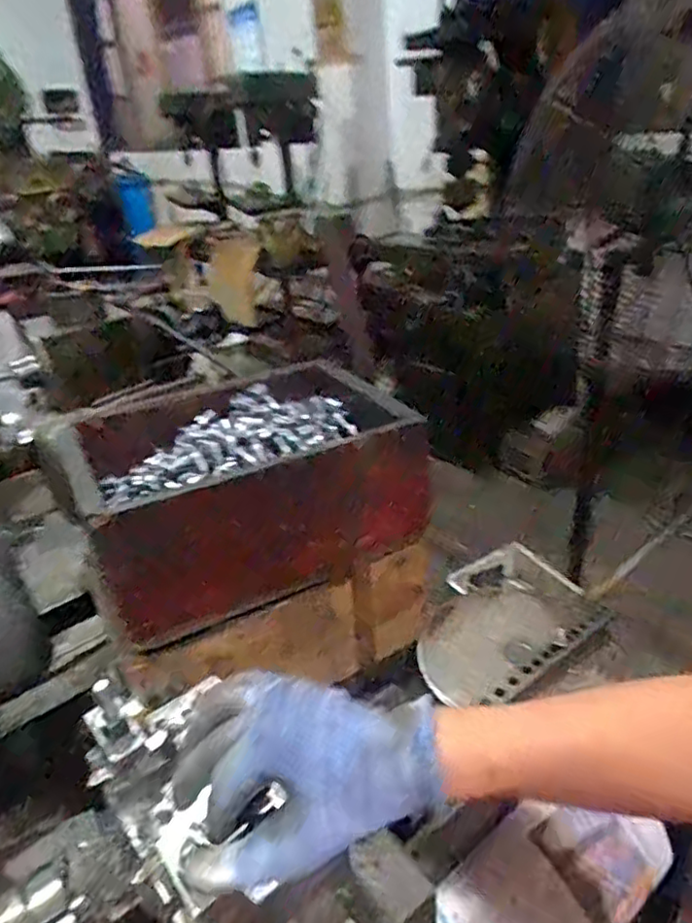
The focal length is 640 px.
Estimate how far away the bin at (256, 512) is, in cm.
72.9
